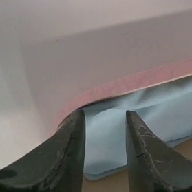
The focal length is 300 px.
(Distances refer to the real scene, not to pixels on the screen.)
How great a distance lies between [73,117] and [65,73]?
0.213 ft

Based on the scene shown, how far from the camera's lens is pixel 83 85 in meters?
0.20

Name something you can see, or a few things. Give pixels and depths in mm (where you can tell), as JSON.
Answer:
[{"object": "open pink case", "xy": [158, 71]}, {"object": "light-blue cloth", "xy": [173, 105], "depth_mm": 185}]

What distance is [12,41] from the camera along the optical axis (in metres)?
0.18

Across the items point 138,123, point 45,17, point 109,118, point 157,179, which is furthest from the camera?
point 45,17

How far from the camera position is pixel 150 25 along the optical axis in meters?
0.21

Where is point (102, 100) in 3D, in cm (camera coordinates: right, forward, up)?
(0.3, 15.7, -0.2)

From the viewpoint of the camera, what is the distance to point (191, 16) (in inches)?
8.58

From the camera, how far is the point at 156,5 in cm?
20.9

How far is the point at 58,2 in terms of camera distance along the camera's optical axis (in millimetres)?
188

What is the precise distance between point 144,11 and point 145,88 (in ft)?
0.23

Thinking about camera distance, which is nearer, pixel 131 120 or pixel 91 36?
pixel 131 120

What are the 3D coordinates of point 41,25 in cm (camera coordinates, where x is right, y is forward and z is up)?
(-3.4, 18.6, 4.4)

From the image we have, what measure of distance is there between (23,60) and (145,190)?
5.14 inches

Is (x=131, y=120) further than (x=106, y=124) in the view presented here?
No

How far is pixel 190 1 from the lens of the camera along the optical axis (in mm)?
217

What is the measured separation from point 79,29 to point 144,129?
0.10 m

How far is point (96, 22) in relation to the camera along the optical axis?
0.644 feet
